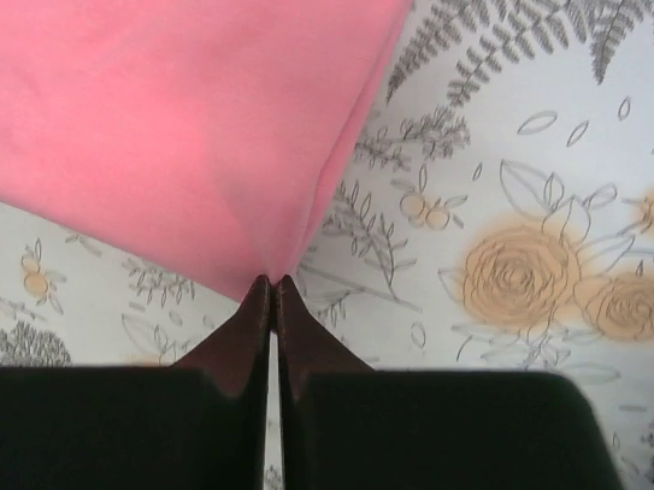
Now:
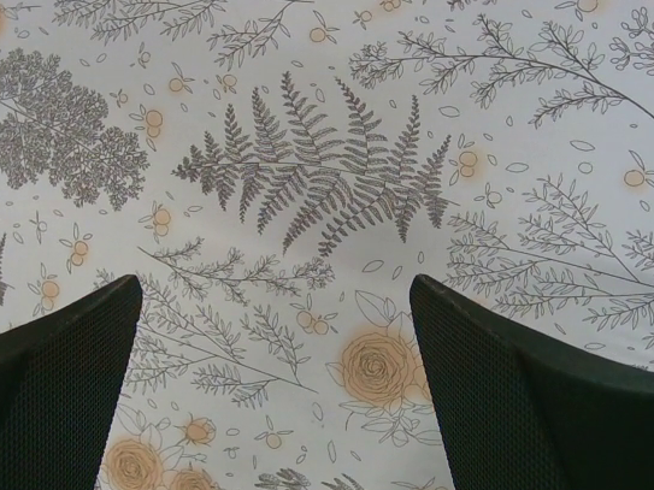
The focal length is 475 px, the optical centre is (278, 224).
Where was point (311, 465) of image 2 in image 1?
hidden
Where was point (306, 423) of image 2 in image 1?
[399, 348]
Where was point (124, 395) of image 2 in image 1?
[136, 305]
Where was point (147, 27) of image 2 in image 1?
out of view
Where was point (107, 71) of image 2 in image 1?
out of view
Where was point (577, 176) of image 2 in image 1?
out of view
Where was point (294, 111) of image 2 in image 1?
out of view
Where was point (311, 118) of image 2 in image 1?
out of view
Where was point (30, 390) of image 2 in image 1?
on the gripper
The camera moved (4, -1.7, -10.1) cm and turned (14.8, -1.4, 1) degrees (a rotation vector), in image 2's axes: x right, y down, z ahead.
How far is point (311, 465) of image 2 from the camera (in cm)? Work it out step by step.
Match in image 1: hidden, so can't triangulate
Estimated depth ≈ 27.6 cm
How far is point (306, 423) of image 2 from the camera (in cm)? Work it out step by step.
Match in image 1: (399, 348)
Lens distortion: small
Without the rotation = (399, 348) rotated by (-14.8, 1.4, -1) degrees = (429, 491)
Parallax in x = 429 − 306 = 123 px
Pixels from centre = 429 − 278 = 151 px
Depth = (focal length × move right − pixels from centre × move ahead) / parallax = (475 × 4 − 151 × (-10.1)) / 123 = (1900 − (-1525.1)) / 123 = 3425.1 / 123 = 27.8 cm
